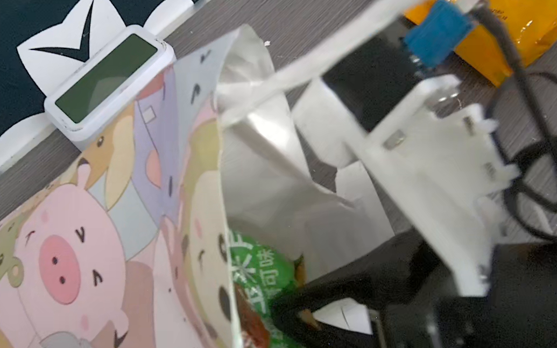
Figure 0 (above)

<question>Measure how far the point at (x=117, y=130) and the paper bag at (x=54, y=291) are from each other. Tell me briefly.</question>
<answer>It comes to 8.1cm.</answer>
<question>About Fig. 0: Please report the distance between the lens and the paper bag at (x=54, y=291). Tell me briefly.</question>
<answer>16.3cm, roughly.</answer>
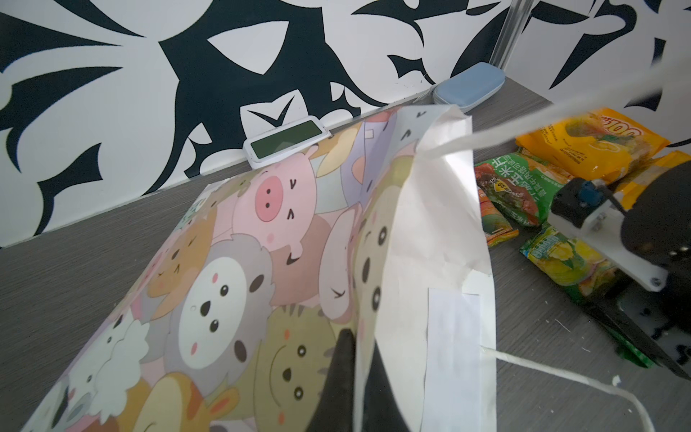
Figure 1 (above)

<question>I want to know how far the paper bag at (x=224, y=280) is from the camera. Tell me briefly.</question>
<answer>Around 15.8cm.</answer>
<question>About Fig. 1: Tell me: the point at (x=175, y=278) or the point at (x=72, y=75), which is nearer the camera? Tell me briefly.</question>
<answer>Looks like the point at (x=175, y=278).</answer>
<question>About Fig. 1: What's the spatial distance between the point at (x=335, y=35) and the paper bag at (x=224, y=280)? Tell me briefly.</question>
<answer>They're about 41.0cm apart.</answer>
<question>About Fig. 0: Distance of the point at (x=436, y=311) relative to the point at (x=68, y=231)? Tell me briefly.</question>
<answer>16.3cm or so.</answer>
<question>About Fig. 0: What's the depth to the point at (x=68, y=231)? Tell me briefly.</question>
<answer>It's 16.9cm away.</answer>
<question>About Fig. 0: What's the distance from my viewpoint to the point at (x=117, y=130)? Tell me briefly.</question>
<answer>The camera is 16.8cm from the point at (x=117, y=130).</answer>
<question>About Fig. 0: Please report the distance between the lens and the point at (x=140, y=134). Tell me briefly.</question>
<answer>15.5cm.</answer>
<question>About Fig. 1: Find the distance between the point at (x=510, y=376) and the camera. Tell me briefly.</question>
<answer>Somewhere near 24.9cm.</answer>
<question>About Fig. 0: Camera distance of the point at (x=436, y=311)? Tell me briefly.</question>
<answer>About 10.7cm.</answer>
